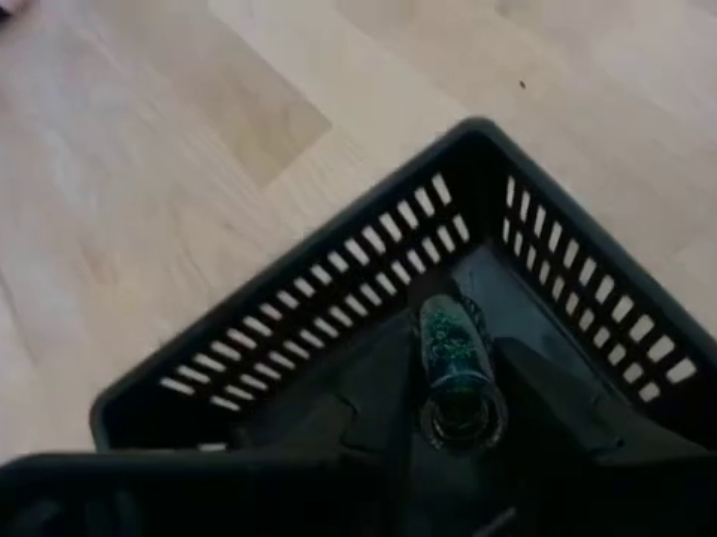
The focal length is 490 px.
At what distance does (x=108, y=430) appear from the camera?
0.501 feet

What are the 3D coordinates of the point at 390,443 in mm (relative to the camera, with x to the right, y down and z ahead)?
(4, 23, 62)

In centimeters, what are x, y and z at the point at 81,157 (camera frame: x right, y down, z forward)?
(-15.9, -6.4, 29.3)

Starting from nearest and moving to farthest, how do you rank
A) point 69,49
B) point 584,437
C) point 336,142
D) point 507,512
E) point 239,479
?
point 239,479
point 584,437
point 507,512
point 336,142
point 69,49

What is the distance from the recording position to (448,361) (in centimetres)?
8.6

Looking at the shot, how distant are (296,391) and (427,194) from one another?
0.302ft

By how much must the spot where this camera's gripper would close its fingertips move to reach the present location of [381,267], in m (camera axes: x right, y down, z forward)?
(-0.012, -0.019, 0.061)

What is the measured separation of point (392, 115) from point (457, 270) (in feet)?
0.280

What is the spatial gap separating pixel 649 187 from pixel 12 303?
309 millimetres

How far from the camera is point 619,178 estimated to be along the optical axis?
6.87 inches

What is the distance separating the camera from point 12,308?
26.8cm

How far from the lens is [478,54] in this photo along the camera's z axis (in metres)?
0.218

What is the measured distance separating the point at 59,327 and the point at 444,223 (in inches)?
7.93

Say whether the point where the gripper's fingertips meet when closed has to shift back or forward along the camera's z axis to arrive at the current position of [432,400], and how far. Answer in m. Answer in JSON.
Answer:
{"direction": "back", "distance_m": 0.024}

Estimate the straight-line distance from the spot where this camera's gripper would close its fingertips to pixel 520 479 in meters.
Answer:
0.033

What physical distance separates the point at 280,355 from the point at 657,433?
0.479 feet

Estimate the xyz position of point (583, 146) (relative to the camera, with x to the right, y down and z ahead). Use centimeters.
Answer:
(8.9, -4.8, 18.4)

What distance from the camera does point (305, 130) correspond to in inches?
9.41

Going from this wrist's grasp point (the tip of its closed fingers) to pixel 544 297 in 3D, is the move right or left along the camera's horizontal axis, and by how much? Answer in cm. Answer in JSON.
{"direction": "right", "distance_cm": 4.5}

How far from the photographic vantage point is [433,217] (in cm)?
16.0

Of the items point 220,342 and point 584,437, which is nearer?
point 584,437

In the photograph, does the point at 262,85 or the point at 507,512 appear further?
the point at 262,85

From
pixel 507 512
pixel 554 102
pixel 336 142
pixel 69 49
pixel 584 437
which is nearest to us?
pixel 584 437

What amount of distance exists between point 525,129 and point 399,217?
0.082 metres

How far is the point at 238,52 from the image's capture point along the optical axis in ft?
0.913

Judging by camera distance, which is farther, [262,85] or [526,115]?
[262,85]

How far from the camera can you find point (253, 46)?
27.6 cm
